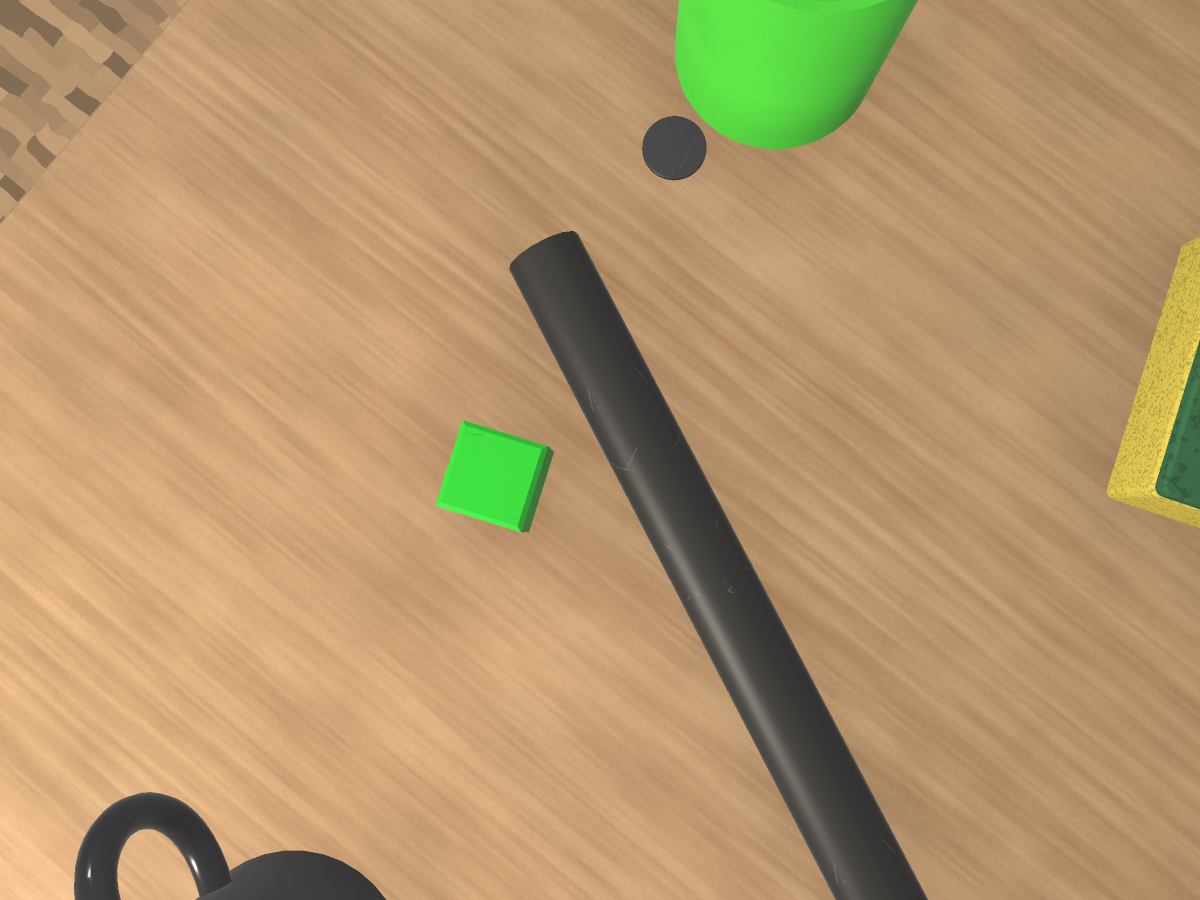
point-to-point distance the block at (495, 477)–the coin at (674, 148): 13 centimeters
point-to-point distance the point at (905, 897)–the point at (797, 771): 5 centimeters
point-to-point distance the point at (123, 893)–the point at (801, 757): 22 centimeters
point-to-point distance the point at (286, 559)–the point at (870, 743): 20 centimeters
